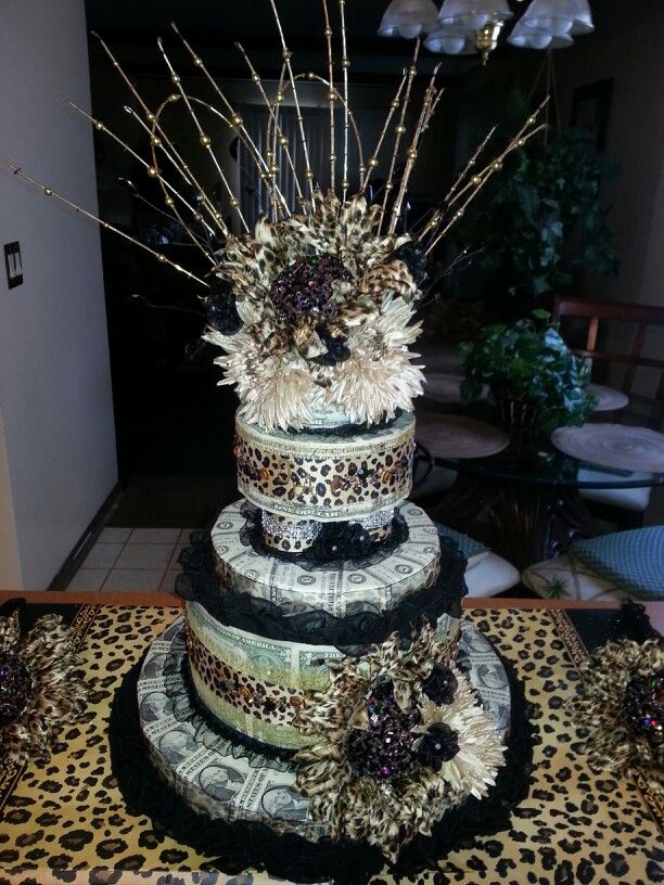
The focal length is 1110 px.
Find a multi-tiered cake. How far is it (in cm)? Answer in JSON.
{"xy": [323, 563], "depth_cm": 124.4}
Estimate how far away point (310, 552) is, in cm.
125.4
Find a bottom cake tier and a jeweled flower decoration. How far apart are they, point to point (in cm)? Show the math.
Bottom cake tier: pixel (245, 768), depth ≈ 121.9 cm
Jeweled flower decoration: pixel (321, 317), depth ≈ 112.6 cm
Difference across the image ≈ 49.0 cm
Depth difference = 121.9 - 112.6 = 9.3 cm
Distance = sqrt(difference across the image^2 + depth difference^2) = sqrt(49.0^2 + 9.3^2) = 49.9 cm
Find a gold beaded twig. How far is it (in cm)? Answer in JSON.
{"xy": [164, 140], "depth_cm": 130.7}
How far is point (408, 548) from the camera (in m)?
1.290
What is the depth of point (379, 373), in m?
1.172
